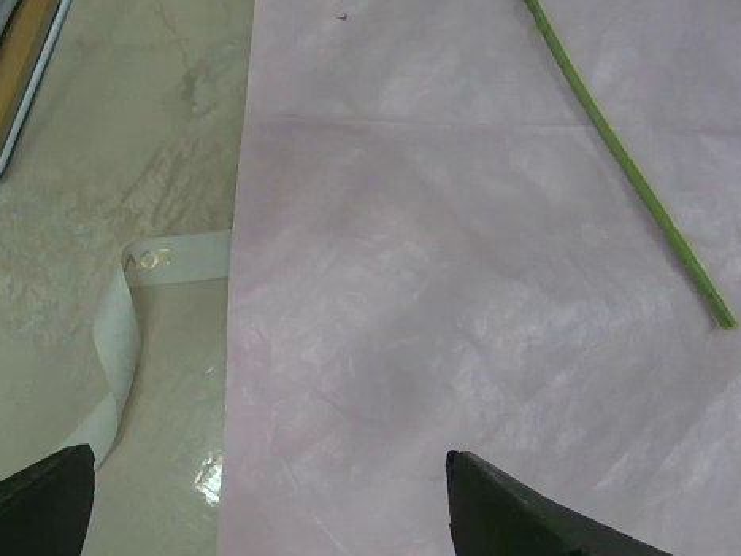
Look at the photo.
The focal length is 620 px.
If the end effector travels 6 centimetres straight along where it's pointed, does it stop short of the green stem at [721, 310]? Yes
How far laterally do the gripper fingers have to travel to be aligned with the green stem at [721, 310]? Close to 201 millimetres to the right.
